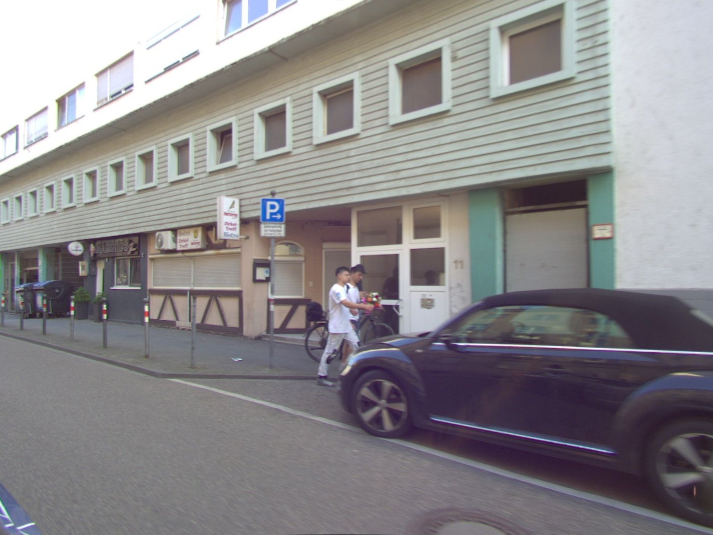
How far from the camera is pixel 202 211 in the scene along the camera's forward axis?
1172 centimetres

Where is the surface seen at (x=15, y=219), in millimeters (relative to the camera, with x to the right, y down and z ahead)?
(-15991, -2197, 20353)

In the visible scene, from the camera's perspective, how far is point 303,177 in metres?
9.54

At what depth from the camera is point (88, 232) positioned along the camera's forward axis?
15808 mm

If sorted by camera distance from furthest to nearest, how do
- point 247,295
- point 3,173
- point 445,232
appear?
1. point 3,173
2. point 247,295
3. point 445,232

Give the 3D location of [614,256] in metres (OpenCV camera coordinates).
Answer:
(3.54, -0.15, 6.21)

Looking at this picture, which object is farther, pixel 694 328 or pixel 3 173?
pixel 3 173

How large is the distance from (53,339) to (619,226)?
1281cm

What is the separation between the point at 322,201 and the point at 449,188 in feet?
9.31

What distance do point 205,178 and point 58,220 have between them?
9733 millimetres

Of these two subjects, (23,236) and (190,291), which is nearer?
(190,291)

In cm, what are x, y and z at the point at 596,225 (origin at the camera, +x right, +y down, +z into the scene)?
(338, -57, 637)

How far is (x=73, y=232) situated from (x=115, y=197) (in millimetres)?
3358

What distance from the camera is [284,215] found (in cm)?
761

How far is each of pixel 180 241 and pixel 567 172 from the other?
10.1 meters

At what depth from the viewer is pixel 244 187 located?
1068 cm

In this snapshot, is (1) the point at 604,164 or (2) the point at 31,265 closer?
(1) the point at 604,164

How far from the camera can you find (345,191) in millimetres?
8816

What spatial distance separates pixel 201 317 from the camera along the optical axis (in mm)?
12204

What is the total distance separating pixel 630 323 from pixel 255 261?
8.77 m

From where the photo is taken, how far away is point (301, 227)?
11.4 meters

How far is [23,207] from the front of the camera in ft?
64.7

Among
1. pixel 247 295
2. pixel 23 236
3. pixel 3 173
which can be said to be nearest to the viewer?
pixel 247 295
